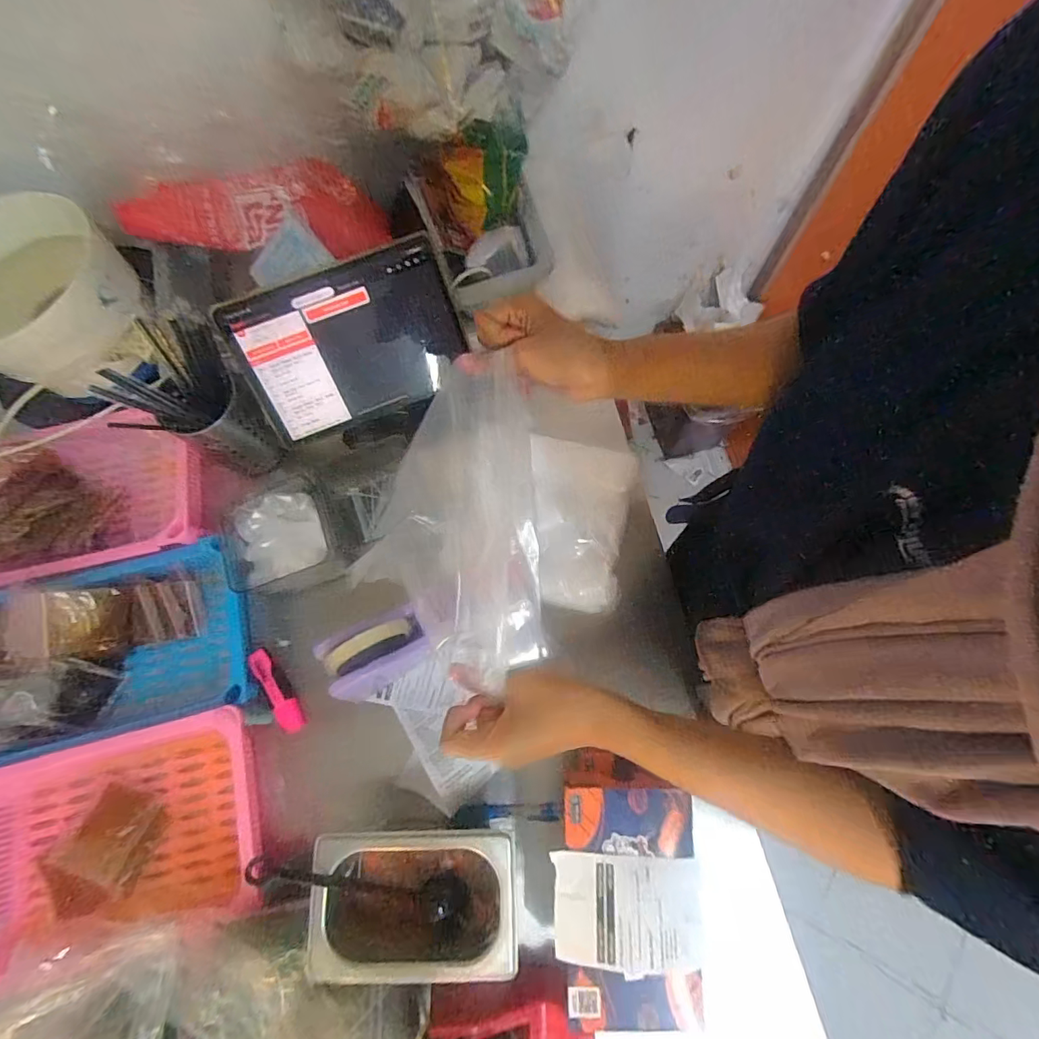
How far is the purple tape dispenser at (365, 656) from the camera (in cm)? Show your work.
Edge pixels: (329, 684), (428, 641)
Actual span ≈ 11.4 cm
Span in the image = √((428 − 329)² + (684 − 641)²) = 108 px
Focal length ≈ 480 px
Distance = focal length × actual span ÷ span in the image = 480 × 11.4 ÷ 108 = 50.7 cm
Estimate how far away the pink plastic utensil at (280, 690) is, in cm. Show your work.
Edge pixels: (256, 649), (297, 732)
Actual span ≈ 10.6 cm
Span in the image = √((297 − 256)² + (732 − 649)²) = 93 px
Distance = focal length × actual span ÷ span in the image = 480 × 10.6 ÷ 93 = 54.7 cm
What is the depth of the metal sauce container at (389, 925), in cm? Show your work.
Edge pixels: (308, 908), (516, 907)
Actual span ≈ 19.2 cm
Span in the image = √((516 − 308)² + (908 − 907)²) = 208 px
Distance = focal length × actual span ÷ span in the image = 480 × 19.2 ÷ 208 = 44.3 cm
